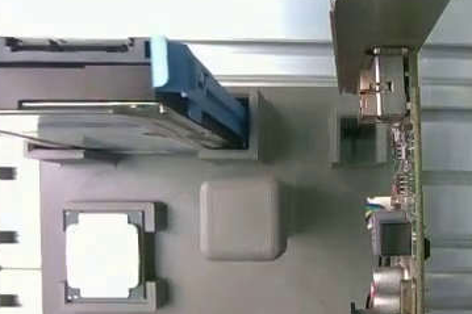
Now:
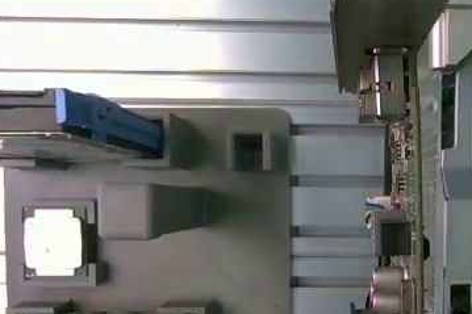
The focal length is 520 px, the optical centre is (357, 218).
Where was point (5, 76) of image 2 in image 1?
hidden
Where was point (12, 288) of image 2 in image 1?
[50, 313]
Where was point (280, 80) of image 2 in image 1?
hidden
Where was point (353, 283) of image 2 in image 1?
[471, 304]
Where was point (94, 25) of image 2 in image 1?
out of view
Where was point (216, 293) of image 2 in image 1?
out of view
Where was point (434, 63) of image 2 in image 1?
out of view
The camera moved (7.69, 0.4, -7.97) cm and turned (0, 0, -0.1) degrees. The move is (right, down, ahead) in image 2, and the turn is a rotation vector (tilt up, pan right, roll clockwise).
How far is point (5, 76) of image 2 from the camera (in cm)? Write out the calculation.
Same point in image 1: hidden, so can't triangulate
Estimated depth: about 39.9 cm
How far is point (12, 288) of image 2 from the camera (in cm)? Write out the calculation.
Same point in image 1: (50, 313)
Lens distortion: too large to triangulate
Estimated depth: about 39.5 cm
